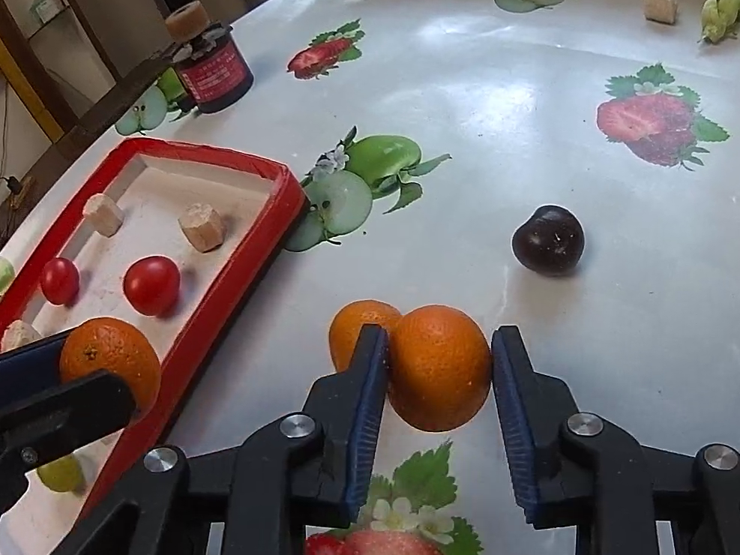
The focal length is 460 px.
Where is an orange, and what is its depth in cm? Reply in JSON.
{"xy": [438, 388], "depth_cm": 11.3}
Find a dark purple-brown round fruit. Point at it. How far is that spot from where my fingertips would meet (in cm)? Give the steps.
Where the fingertips would meet: at (440, 347), depth: about 12.9 cm
Dark purple-brown round fruit: at (546, 242), depth: about 17.3 cm
Forward = object depth - fingertip depth = 17.3 - 12.9 = 4.4 cm
Right of the fingertips: about 4.1 cm
Down from the fingertips: about -2.8 cm
Total distance = sqrt(forward^2 + right^2 + down^2) = sqrt(4.4^2 + 4.1^2 + (-2.8)^2) = 6.6 cm
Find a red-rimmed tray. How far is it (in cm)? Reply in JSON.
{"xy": [205, 307], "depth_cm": 18.2}
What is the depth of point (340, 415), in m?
0.082
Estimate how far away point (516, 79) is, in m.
0.279
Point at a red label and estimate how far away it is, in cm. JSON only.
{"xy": [214, 76], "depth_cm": 33.1}
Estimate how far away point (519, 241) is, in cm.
18.1
